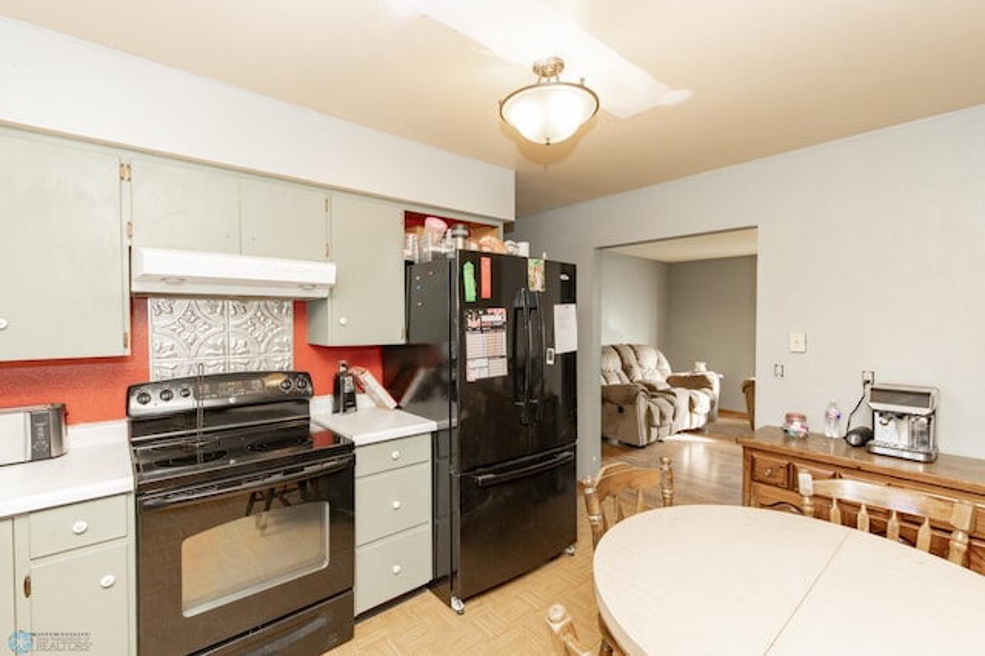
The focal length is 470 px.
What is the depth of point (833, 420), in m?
2.596
